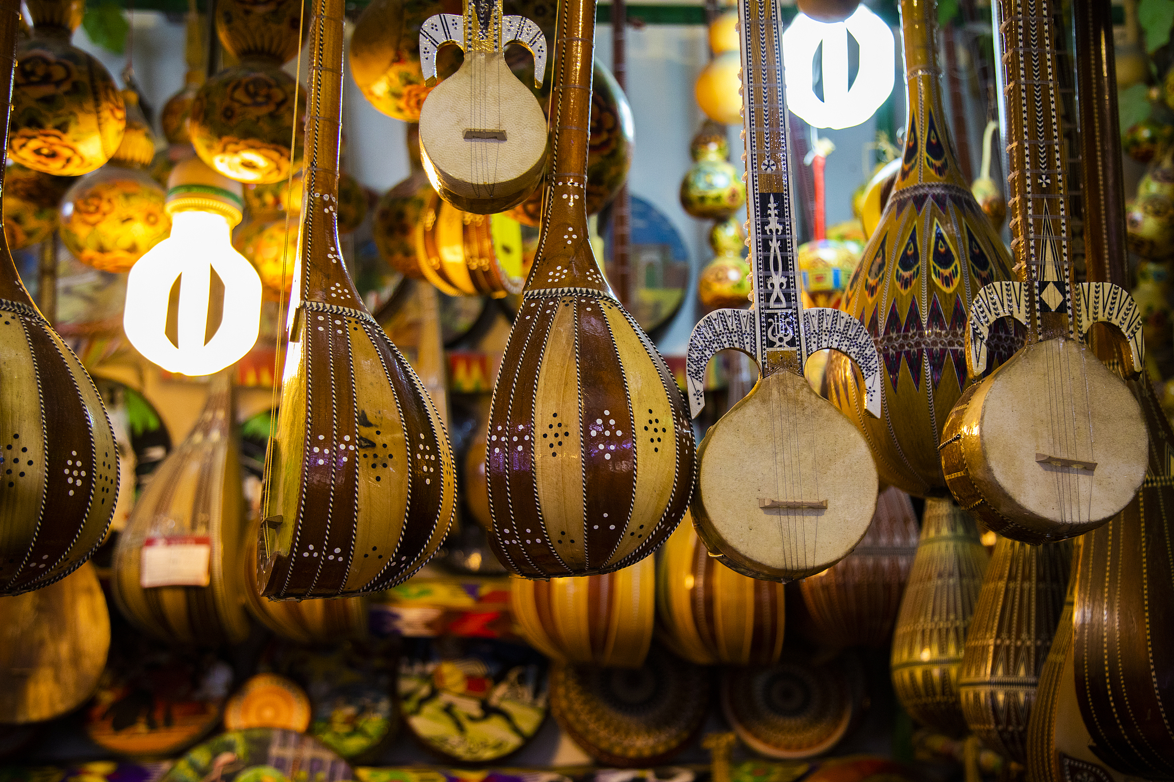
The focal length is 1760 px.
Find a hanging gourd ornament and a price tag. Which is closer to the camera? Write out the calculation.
Hanging gourd ornament: at (117, 203), depth: about 170.2 cm
Price tag: at (175, 561), depth: about 193.1 cm
Comparison: 170.2 < 193.1
Answer: hanging gourd ornament
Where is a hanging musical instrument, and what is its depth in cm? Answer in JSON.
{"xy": [190, 537], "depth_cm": 195.5}
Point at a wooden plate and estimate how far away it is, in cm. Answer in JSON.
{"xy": [631, 707], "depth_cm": 209.4}
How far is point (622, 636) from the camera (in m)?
1.921
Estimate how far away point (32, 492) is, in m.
1.219
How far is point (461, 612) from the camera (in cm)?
204.1
